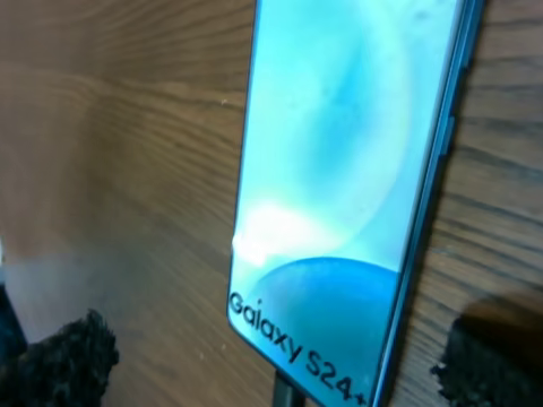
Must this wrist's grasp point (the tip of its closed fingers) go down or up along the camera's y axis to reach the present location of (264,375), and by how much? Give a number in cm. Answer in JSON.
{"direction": "down", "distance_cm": 3.9}

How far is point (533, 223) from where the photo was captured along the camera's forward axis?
81mm

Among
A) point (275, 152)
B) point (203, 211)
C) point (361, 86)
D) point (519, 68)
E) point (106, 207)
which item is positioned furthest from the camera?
point (106, 207)

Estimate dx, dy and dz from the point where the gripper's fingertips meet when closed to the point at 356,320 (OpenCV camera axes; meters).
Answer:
(0.022, 0.000, 0.013)

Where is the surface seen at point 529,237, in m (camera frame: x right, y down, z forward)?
(0.059, 0.008, 0.082)

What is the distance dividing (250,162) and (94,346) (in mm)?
79

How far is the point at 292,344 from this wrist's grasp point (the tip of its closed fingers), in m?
0.038

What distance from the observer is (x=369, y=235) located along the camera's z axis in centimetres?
10.3

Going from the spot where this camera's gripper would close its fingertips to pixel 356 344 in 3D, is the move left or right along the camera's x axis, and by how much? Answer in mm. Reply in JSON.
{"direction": "right", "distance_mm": 22}

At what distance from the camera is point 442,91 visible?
0.084 m

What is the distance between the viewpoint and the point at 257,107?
0.435 feet

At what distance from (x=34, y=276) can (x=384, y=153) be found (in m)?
0.533

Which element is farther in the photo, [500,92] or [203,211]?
[203,211]

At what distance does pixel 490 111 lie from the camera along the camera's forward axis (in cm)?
8.5

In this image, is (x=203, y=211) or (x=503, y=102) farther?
(x=203, y=211)

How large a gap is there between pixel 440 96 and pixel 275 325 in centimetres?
9.4

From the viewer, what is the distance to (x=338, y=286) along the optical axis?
11.2 centimetres

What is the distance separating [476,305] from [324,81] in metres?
0.075

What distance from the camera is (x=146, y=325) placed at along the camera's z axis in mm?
241

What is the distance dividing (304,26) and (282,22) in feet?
0.035

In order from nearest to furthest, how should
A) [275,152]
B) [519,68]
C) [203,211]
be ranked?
1. [519,68]
2. [275,152]
3. [203,211]

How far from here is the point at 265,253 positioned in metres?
0.137

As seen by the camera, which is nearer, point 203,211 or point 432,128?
point 432,128

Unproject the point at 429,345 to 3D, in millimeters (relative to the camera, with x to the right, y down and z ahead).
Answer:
(44, 40, 101)

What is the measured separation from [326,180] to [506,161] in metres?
0.048

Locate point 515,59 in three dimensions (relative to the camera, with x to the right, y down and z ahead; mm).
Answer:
(55, -33, 81)

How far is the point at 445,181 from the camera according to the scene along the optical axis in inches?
3.71
